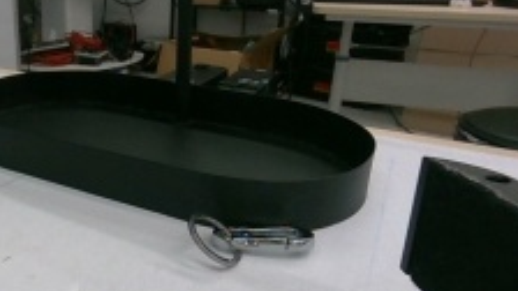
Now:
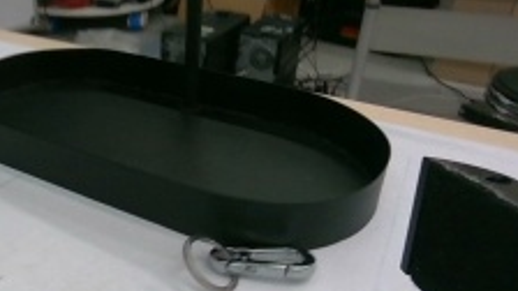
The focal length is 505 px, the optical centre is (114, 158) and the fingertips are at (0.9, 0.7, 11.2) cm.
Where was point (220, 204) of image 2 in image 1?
[220, 189]
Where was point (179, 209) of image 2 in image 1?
[180, 196]
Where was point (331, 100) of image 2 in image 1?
[317, 106]
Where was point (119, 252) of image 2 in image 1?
[124, 236]
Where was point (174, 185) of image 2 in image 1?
[176, 170]
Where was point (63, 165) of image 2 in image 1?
[65, 162]
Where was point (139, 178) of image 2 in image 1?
[142, 167]
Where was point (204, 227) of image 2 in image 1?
[205, 211]
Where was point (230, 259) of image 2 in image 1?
[233, 236]
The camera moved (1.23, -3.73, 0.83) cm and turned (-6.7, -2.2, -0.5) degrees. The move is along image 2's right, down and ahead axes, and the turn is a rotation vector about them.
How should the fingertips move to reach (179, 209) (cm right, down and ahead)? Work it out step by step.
Same point in image 1: (180, 196)
Lens distortion: small
With the camera's turn undone = (180, 196) rotated by (6.7, 2.2, 0.5) degrees = (200, 138)
Disparity in y = 138 - 209 = -71 px
Pixels from centre = 138 - 158 = -20 px
Depth = (focal length × move down - pixels from centre × move ahead) / disparity = (505 × (-3.73) - (-20) × 0.83) / (-71) = (-1883.65 - (-16.6)) / (-71) = -1867.05 / (-71) = 26.3 cm
Right of the camera = (x - centre x) × depth / focal length = (179 - 114) × 26.3 / 505 = 3.4 cm
Down from the camera = (y - centre y) × depth / focal length = (209 - 158) × 26.3 / 505 = 2.7 cm
From the fingertips = (right, down, depth) - fingertips = (3.4, 2.7, 26.3) - (0.9, 0.7, 11.2) = (2.5, 2.0, 15.1) cm
Between the fingers? no
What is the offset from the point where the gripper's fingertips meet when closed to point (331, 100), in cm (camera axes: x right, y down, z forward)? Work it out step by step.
Same point in image 1: (317, 106)
Lens distortion: small
With the camera's turn undone = (317, 106) rotated by (6.7, 2.2, 0.5) degrees = (345, 46)
Disparity in y = 46 - 100 = -54 px
Pixels from centre = 46 - 158 = -112 px
Depth = (focal length × move down - pixels from centre × move ahead) / disparity = (505 × (-3.73) - (-112) × 0.83) / (-54) = (-1883.65 - (-92.96)) / (-54) = -1790.69 / (-54) = 33.2 cm
Right of the camera = (x - centre x) × depth / focal length = (331 - 114) × 33.2 / 505 = 14.3 cm
Down from the camera = (y - centre y) × depth / focal length = (100 - 158) × 33.2 / 505 = -3.8 cm
From the fingertips = (right, down, depth) - fingertips = (14.3, -3.8, 33.2) - (0.9, 0.7, 11.2) = (13.4, -4.5, 22.0) cm
Between the fingers? no
